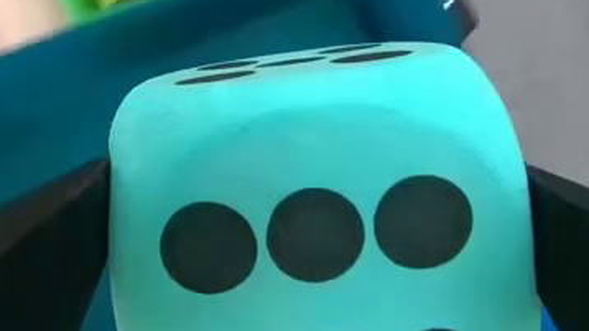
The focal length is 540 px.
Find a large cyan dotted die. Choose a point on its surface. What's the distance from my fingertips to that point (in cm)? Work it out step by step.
Where the fingertips would meet: pixel (314, 182), depth ≈ 10.9 cm
Large cyan dotted die: pixel (323, 247), depth ≈ 9.0 cm
Forward = object depth - fingertip depth = 9.0 - 10.9 = -1.9 cm
Right of the fingertips ≈ 0.0 cm
Down from the fingertips ≈ 0.8 cm
Distance = √(forward² + right² + down²) = √((-1.9)² + 0.0² + 0.8²) = 2.1 cm
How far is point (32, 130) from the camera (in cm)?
26.4
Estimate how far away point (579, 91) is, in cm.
131.3
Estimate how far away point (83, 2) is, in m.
0.244
